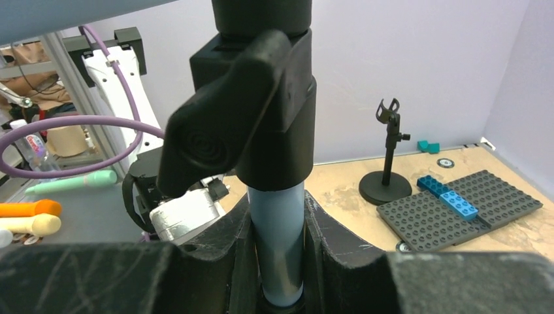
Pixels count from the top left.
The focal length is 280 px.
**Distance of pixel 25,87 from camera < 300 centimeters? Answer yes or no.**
Yes

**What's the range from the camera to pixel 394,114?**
Approximately 54.7 centimeters

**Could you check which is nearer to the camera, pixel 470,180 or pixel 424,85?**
Pixel 470,180

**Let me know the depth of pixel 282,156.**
Approximately 9.0 centimeters

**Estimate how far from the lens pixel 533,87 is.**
Approximately 63.8 centimeters

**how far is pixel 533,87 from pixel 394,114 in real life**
Approximately 37.4 centimeters

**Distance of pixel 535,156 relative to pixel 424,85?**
Approximately 29.4 centimeters

